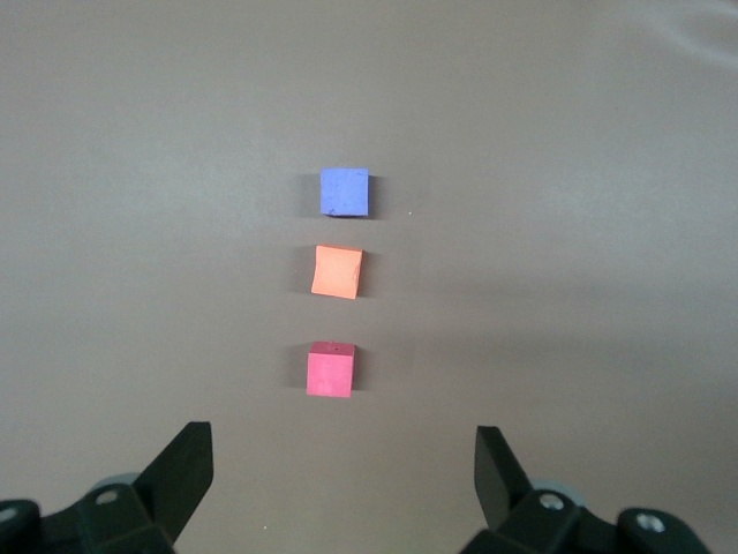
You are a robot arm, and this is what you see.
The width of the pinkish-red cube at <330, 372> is 2.5 inches.
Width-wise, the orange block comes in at 2.4 inches.
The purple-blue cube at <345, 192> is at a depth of 22.7 inches.
